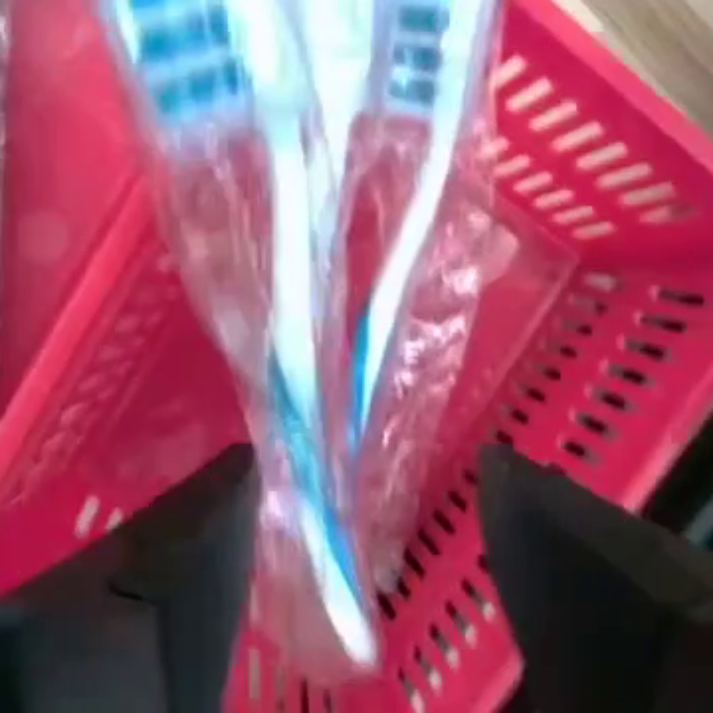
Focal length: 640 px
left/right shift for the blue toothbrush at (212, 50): 2.2 cm to the left.
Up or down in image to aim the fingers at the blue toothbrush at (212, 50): Up.
